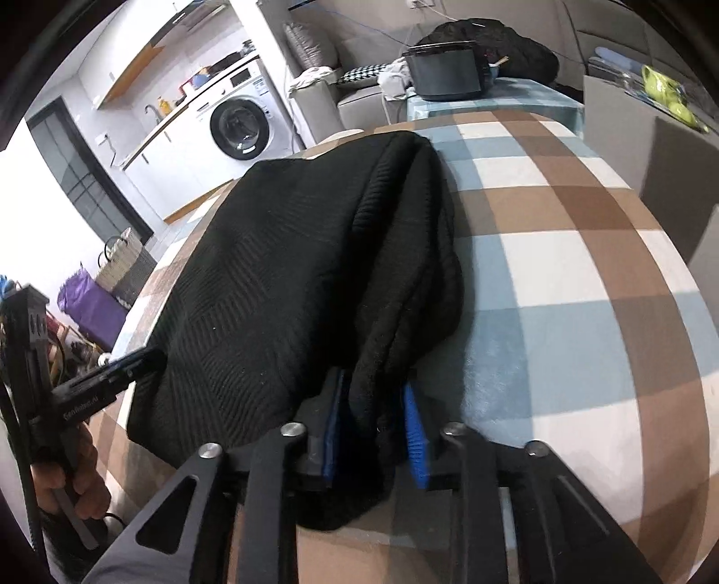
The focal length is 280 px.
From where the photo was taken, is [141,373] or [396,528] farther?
[141,373]

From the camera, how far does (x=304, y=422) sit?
0.290ft

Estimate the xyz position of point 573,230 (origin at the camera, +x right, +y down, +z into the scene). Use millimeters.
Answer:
(148, -59, 155)

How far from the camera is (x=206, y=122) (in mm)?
1342

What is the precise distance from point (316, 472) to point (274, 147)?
1992mm

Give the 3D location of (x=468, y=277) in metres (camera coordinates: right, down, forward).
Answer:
(0.061, -0.021, 0.163)

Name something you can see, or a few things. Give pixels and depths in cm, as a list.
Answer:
- washing machine [242, 128]: 143.1 cm

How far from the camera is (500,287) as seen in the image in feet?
0.498

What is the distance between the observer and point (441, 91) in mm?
668

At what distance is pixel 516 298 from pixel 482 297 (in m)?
0.021

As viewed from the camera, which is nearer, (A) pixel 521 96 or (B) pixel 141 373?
(B) pixel 141 373

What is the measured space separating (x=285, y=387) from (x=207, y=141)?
2.256 m

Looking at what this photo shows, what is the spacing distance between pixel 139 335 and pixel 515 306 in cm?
43.0

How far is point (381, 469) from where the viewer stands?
109 millimetres

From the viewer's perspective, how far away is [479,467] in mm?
62

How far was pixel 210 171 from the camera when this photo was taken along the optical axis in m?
1.771

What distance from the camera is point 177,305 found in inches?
8.93

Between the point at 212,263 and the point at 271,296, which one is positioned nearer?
the point at 271,296
